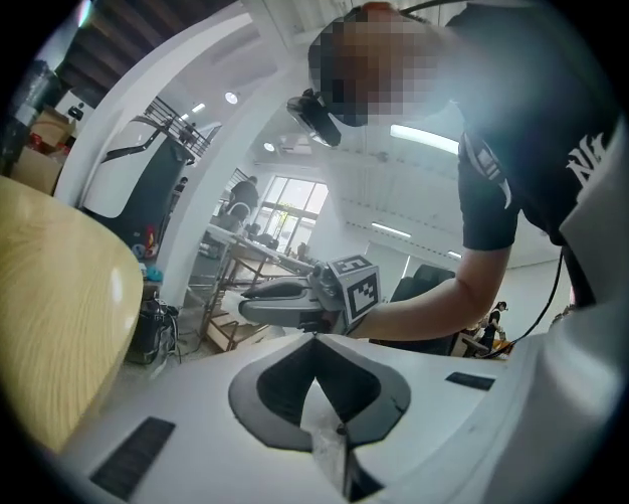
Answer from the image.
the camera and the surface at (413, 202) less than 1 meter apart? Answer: No.
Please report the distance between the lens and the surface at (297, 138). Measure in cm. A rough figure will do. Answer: 499 centimeters, roughly.
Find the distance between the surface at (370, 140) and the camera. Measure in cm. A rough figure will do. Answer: 197 centimeters, roughly.
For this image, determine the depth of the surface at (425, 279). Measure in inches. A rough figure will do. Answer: 41 inches from the camera.
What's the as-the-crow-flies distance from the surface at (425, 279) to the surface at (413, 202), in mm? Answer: The distance is about 2702 millimeters.
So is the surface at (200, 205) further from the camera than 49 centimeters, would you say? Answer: Yes.
